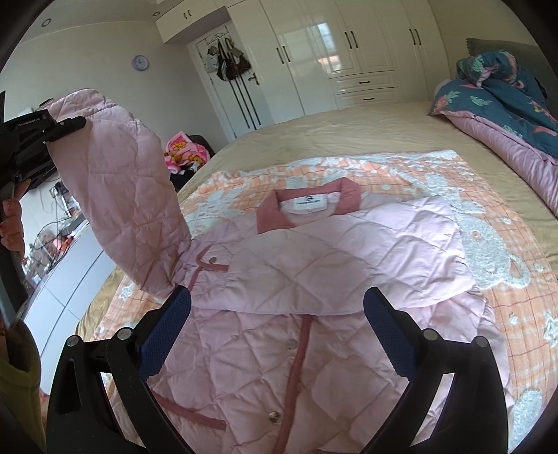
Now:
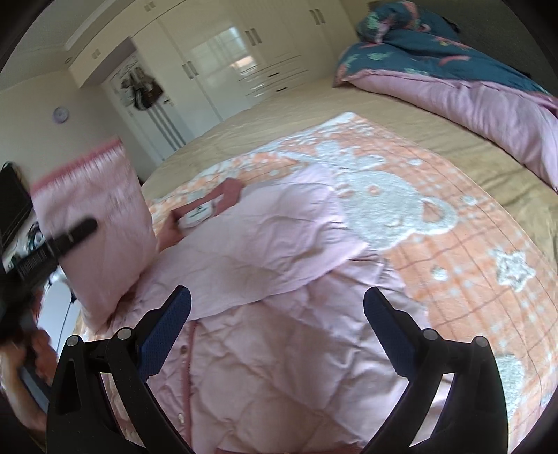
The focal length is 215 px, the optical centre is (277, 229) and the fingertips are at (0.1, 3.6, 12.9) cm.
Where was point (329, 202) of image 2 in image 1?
[455, 237]
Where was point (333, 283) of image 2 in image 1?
[454, 308]
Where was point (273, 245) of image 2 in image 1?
[413, 263]
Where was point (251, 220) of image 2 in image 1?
[387, 232]
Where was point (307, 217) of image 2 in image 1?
[440, 246]
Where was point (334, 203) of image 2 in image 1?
[459, 240]
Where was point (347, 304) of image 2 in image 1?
[463, 326]
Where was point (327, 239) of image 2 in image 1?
[456, 270]
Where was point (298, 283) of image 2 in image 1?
[431, 301]
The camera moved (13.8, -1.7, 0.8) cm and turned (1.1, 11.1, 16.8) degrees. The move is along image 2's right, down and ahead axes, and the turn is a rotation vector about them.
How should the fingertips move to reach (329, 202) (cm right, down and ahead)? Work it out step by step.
Match in image 1: (455, 237)
Lens distortion: too large to triangulate
Depth by eye ≈ 27.0 cm
Right of the camera = (x - centre x) * depth / focal length = (329 - 277) * 27.0 / 215 = 6.5 cm
Down from the camera = (y - centre y) * depth / focal length = (202 - 229) * 27.0 / 215 = -3.4 cm
From the fingertips = (right, down, depth) - fingertips = (6.5, -3.4, 27.0) - (0.1, 3.6, 12.9) = (6.4, -7.0, 14.1) cm
Between the fingers? no
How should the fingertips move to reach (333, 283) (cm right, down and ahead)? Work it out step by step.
Match in image 1: (454, 308)
Lens distortion: too large to triangulate
Depth by eye ≈ 20.9 cm
Right of the camera ≈ 5.7 cm
Down from the camera ≈ 5.5 cm
From the fingertips = (right, down, depth) - fingertips = (5.7, 5.5, 20.9) - (0.1, 3.6, 12.9) = (5.6, 1.9, 8.0) cm
Between the fingers? no
